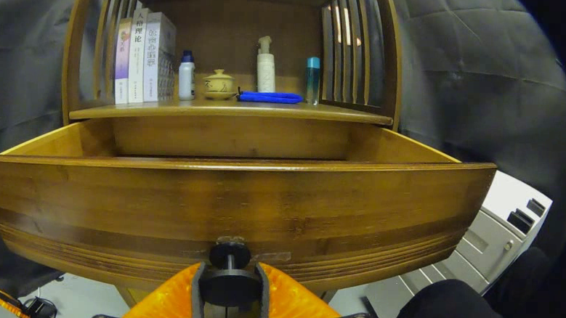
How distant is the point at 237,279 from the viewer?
11.5cm

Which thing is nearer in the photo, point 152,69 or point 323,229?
point 323,229

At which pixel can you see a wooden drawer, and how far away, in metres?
(231,200), 0.146 metres

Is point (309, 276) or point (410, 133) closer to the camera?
point (309, 276)

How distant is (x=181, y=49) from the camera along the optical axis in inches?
21.93

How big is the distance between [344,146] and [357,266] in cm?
33.0

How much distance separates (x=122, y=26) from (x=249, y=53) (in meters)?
0.353

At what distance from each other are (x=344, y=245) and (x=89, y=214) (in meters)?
0.201

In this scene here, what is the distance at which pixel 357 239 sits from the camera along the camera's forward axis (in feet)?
0.595

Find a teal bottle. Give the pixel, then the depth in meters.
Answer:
(312, 79), 0.581 meters

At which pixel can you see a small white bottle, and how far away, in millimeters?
[187,77], 478 millimeters

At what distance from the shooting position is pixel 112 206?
0.424 feet

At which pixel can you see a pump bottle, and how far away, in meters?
[265, 66], 0.548 meters

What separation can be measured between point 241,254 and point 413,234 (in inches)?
6.64

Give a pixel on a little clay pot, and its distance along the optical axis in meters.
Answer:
(219,86), 0.505 meters

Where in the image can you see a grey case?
[492,237]

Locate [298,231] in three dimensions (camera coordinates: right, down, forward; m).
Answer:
(0.013, 0.060, 0.164)

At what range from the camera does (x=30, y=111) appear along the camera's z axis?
1.534 feet

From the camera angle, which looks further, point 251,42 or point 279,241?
point 251,42

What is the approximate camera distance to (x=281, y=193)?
15.3 centimetres

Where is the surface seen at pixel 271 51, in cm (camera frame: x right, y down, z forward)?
(-1.8, -35.2, 61.7)

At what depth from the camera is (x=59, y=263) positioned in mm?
122

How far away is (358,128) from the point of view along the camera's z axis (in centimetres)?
45.1
